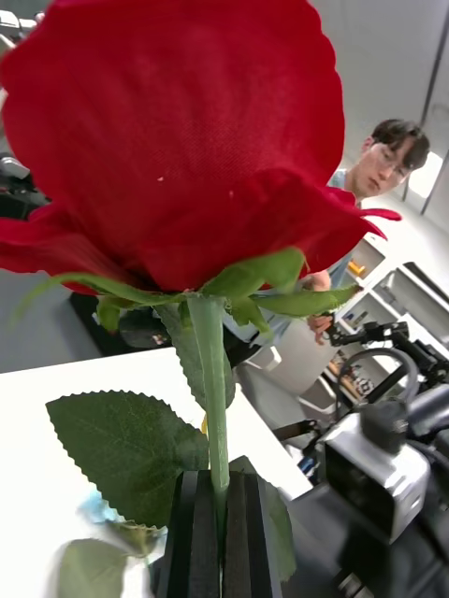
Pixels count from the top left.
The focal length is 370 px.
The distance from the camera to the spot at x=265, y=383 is 222 cm.
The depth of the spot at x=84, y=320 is 222 cm.
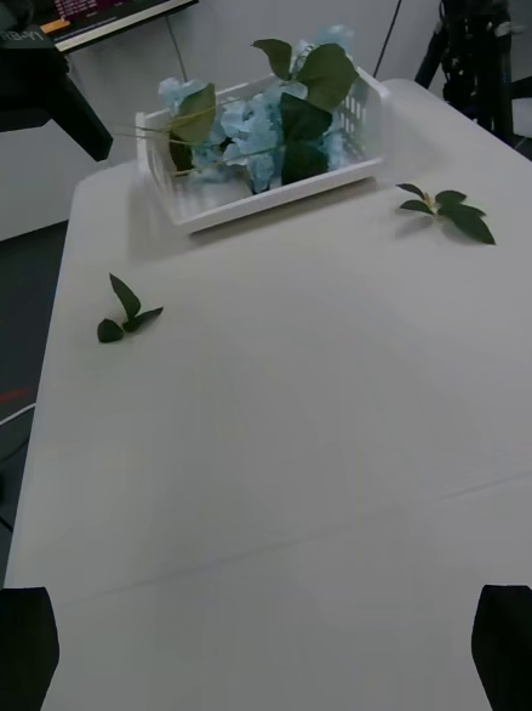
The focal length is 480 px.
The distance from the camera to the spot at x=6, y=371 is 180 cm.
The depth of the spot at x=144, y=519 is 43 cm.
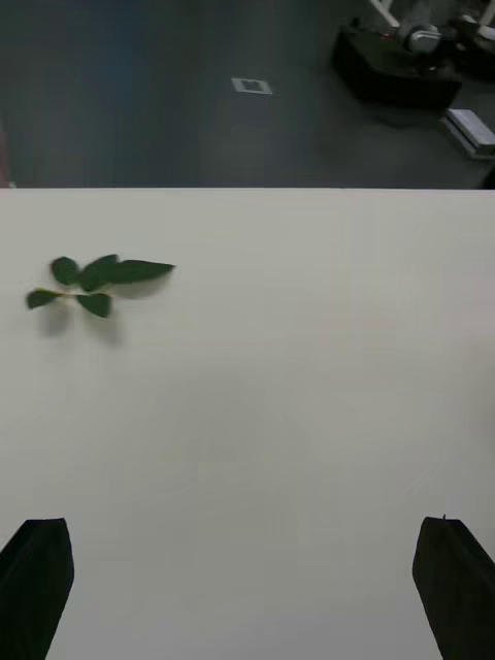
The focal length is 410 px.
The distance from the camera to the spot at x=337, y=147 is 215 cm.
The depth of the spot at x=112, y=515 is 31 cm.
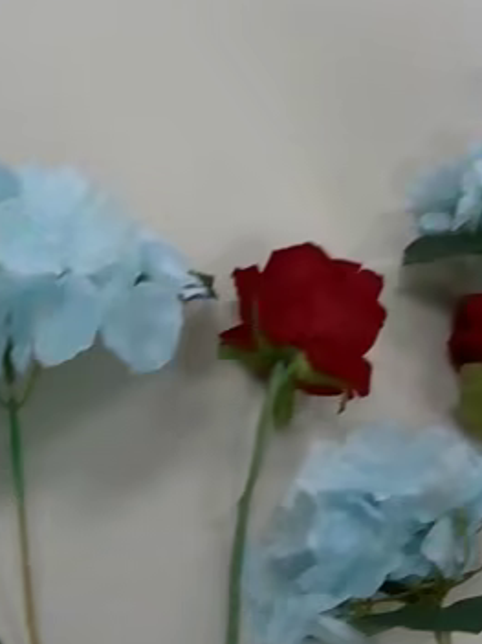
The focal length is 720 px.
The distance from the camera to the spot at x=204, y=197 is 46 cm.
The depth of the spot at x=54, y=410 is 35 cm.
